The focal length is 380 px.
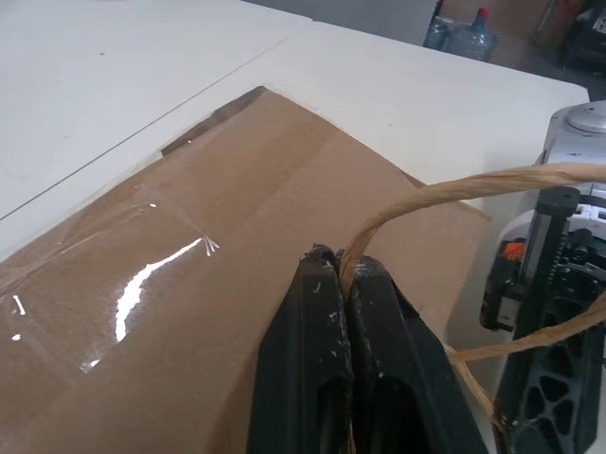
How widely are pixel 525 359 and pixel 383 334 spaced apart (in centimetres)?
8.1

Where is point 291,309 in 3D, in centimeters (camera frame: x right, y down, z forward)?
(-0.2, 1.5, 7.1)

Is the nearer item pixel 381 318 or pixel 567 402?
pixel 381 318

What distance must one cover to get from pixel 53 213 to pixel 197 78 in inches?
8.85

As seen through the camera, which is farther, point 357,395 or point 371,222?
point 371,222

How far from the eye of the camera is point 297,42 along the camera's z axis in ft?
1.650

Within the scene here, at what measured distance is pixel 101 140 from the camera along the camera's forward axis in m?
0.305

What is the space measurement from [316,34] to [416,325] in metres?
0.549

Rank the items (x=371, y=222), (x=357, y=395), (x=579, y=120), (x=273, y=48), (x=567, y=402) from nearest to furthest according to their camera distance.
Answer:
(x=357, y=395) → (x=371, y=222) → (x=567, y=402) → (x=579, y=120) → (x=273, y=48)

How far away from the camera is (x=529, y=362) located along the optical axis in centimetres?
11.5

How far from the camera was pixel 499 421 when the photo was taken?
117 mm

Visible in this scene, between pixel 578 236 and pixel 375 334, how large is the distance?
0.422ft

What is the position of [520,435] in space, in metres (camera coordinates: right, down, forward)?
(0.064, 0.060, 0.109)

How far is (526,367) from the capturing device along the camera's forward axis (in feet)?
0.377

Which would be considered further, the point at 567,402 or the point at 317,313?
the point at 567,402

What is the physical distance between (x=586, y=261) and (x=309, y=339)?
13.0 cm

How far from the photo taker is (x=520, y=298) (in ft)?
0.459

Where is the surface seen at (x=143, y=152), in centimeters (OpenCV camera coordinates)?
(-12.6, -6.1, 29.5)

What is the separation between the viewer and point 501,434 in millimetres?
113

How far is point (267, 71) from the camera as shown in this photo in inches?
16.82

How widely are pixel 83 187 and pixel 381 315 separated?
0.261 meters

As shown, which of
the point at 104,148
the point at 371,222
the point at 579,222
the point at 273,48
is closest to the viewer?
the point at 371,222

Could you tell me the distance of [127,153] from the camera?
0.294m
